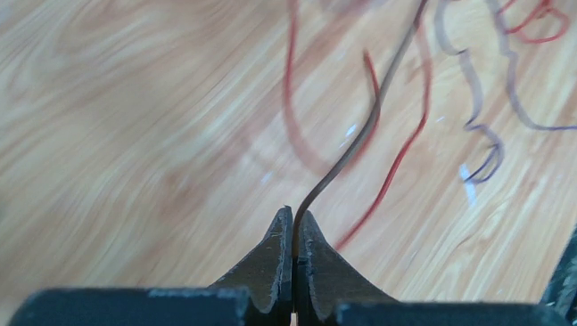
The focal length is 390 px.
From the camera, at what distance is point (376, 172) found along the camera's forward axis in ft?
0.903

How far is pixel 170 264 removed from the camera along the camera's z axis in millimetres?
226

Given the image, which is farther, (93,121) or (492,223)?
(492,223)

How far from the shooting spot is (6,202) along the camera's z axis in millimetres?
207

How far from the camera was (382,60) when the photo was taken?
290mm

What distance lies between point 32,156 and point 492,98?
1.088ft

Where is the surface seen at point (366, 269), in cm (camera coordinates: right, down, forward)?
(5.4, 7.3, 26.2)

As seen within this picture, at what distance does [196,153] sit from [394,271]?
0.158 m

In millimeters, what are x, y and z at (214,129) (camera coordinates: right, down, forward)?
(-46, -21, 245)

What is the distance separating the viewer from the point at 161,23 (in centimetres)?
24.5

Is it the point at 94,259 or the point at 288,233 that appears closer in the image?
the point at 288,233

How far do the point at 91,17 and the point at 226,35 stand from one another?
8.1cm

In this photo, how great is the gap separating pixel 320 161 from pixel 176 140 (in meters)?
0.095

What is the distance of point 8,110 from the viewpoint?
213 millimetres

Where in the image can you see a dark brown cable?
(362,134)

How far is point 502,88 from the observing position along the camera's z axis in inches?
12.69

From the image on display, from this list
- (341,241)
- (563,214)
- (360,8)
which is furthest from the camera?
(563,214)

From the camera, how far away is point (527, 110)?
1.075 feet
